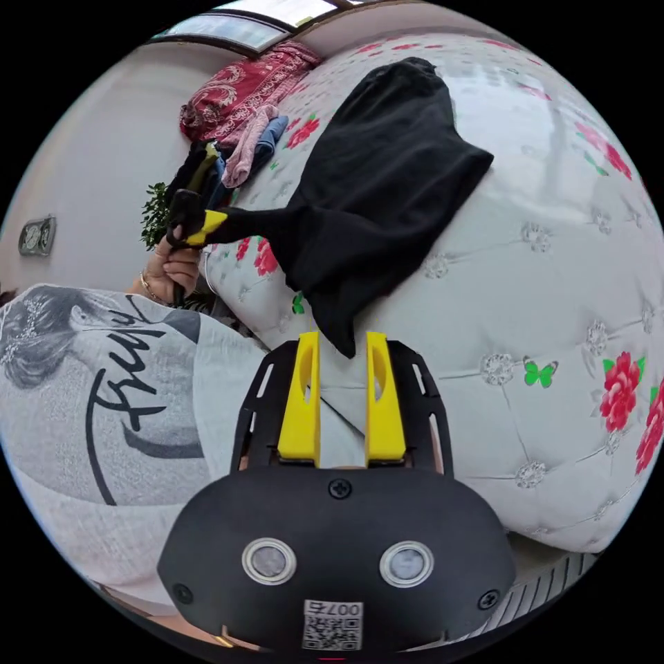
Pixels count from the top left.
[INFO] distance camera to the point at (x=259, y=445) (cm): 6.1
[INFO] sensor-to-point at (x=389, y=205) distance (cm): 23.3
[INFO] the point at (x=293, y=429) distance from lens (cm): 6.7
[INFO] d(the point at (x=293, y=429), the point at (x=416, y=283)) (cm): 21.9
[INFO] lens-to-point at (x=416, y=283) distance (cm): 22.3
